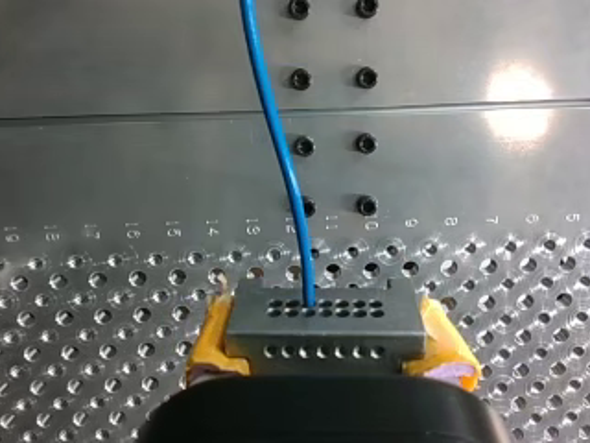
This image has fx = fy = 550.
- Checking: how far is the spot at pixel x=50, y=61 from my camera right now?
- 0.263m.
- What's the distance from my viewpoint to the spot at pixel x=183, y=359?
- 0.298m.
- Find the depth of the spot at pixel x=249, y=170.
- 0.273m.
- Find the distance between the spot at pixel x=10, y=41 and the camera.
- 0.261m.
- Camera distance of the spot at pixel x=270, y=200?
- 0.276m.
